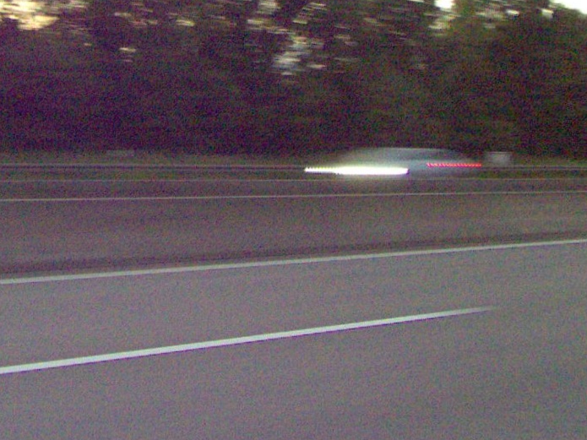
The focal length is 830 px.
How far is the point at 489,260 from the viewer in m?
13.1

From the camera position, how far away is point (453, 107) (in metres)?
63.2

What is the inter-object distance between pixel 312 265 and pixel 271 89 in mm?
38275

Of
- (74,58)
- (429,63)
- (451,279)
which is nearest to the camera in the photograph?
(451,279)

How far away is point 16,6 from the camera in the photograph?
41780 millimetres

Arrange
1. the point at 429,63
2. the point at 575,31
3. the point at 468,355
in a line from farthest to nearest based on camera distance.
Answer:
the point at 575,31 → the point at 429,63 → the point at 468,355

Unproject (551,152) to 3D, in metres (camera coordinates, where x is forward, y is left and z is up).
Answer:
(71.25, -19.35, 5.26)

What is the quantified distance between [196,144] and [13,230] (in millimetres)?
34960

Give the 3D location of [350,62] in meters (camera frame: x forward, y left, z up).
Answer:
(52.09, -3.32, 9.15)

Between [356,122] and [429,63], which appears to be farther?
[429,63]

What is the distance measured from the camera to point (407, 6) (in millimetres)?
58561

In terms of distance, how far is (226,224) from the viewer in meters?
12.2

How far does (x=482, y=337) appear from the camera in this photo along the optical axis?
755cm

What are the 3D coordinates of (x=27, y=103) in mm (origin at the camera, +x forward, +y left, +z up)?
(39124, 12954, 5456)

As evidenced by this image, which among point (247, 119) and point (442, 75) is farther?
point (442, 75)

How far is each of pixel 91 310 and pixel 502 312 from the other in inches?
158

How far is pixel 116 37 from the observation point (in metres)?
45.3

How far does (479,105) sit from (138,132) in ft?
96.3

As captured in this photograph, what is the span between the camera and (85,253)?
34.3 feet

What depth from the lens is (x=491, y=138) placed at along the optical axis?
64.2 m

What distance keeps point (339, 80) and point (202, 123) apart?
11.8 metres

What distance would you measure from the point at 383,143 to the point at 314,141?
4220 millimetres

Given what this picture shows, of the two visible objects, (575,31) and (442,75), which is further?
(575,31)
